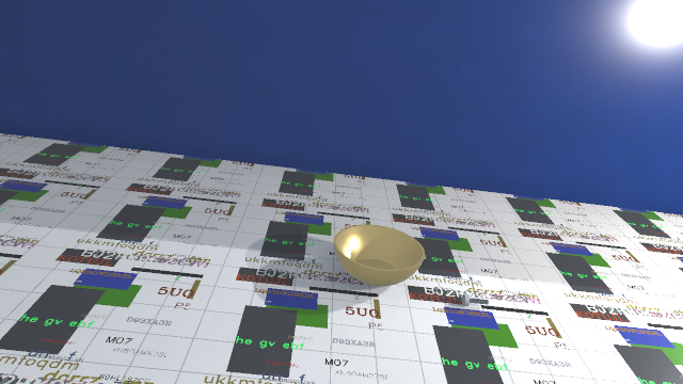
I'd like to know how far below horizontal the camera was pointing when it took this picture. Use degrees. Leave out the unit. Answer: 23
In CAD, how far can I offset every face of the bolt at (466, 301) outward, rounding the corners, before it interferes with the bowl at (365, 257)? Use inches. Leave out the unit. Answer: 2.4
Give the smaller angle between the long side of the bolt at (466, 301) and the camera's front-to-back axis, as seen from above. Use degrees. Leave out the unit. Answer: 86
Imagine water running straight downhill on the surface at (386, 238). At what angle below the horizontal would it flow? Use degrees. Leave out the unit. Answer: 67
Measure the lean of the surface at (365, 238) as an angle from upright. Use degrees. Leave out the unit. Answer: 27
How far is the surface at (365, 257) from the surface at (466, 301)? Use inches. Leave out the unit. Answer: 5.8
